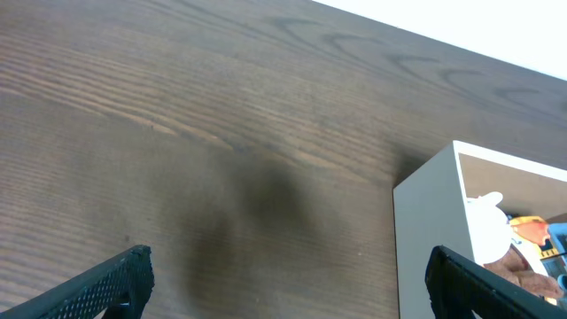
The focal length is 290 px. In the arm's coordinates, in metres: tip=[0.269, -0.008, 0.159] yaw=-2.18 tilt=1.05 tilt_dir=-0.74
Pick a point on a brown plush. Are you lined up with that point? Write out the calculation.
Brown plush: at (510, 267)
Going straight down, the gripper lands at: (235, 311)
Gap right in the image ≈ 0.215 m
Gap up in the image ≈ 0.033 m
Image right, in the arm's axes = (cos(yaw), sin(yaw)) = (cos(-2.18), sin(-2.18)) = (-0.572, -0.820)
Image up, in the arm's axes = (-sin(yaw), cos(yaw)) = (0.820, -0.572)
Move = gap right × image right + gap up × image up = 0.215 × (-0.572, -0.820) + 0.033 × (0.820, -0.572) = (-0.096, -0.195) m
Target = tip + move = (0.269, -0.008) + (-0.096, -0.195) = (0.173, -0.203) m
Length of the move = √((-0.096)² + (-0.195)²) = 0.217 m
Lined up (within 0.02 m)? 0.217 ≥ 0.02, so no
